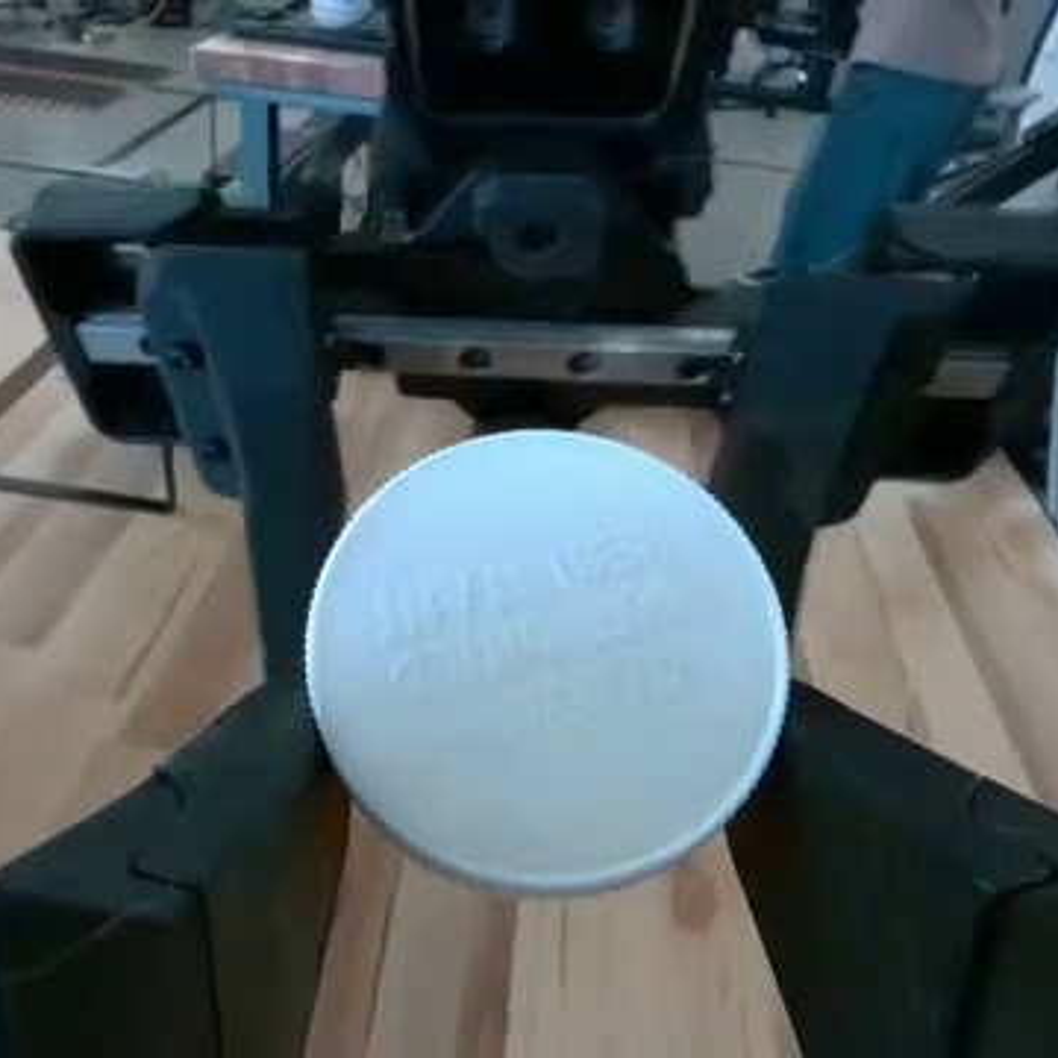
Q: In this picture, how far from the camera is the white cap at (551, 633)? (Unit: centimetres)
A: 8.8cm
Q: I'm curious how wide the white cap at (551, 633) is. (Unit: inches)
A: 1.8in
